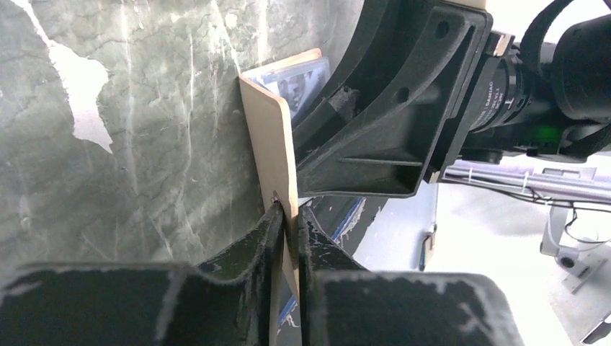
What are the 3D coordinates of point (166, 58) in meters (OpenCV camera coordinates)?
(-0.059, -0.050, 0.133)

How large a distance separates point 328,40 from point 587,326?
2.182 ft

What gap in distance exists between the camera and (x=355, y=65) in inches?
7.17

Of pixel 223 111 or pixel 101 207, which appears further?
pixel 223 111

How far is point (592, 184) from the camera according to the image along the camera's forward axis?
626mm

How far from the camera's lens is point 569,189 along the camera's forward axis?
2.076 feet

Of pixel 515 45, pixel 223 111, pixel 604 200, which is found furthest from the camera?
pixel 604 200

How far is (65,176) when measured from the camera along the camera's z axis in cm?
10.8

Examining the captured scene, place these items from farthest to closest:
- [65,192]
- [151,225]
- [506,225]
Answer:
[506,225] → [151,225] → [65,192]

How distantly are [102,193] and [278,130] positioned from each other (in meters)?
0.073

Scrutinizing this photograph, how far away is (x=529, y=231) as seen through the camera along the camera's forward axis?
93.3 centimetres

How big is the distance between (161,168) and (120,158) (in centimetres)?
1.8

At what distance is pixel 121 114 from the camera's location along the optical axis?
121 mm

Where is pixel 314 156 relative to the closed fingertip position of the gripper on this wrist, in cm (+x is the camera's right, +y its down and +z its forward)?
(1.1, -2.7, 1.8)

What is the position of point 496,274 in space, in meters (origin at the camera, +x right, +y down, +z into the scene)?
(0.589, 0.306, 0.944)

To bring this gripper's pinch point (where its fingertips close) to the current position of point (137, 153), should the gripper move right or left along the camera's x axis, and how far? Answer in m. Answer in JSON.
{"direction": "left", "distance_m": 0.063}

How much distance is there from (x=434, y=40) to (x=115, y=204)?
15.6cm

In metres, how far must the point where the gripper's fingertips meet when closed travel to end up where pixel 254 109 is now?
0.054

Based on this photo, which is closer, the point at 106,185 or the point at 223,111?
the point at 106,185

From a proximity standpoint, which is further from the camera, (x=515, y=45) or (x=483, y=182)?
(x=483, y=182)

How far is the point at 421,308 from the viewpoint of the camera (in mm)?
31

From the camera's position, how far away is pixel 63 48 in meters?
0.102

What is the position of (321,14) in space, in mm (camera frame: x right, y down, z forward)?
(13, -120, 231)

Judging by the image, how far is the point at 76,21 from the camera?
104 mm

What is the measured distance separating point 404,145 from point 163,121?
0.423ft

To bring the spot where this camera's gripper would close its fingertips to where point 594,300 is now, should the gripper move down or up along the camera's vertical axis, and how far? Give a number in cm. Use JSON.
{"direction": "down", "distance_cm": 22.0}
